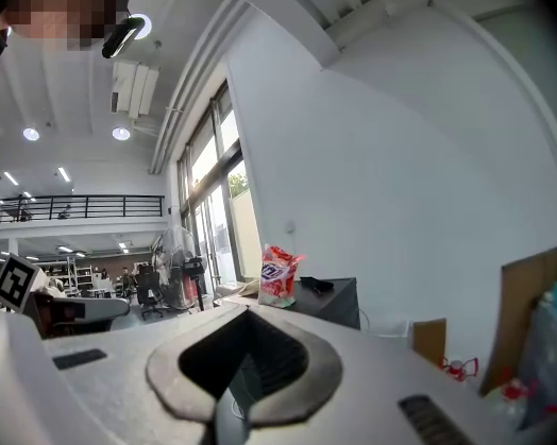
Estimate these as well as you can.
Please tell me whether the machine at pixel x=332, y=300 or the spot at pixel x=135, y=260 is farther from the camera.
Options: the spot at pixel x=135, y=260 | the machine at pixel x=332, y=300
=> the spot at pixel x=135, y=260
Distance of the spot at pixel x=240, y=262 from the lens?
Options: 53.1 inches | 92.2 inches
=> 92.2 inches
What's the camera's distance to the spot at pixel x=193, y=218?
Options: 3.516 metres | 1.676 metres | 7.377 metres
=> 3.516 metres
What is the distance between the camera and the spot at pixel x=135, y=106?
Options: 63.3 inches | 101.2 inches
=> 101.2 inches
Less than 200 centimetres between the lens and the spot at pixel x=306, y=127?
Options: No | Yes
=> Yes
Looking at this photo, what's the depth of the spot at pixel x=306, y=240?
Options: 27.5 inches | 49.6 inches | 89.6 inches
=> 49.6 inches
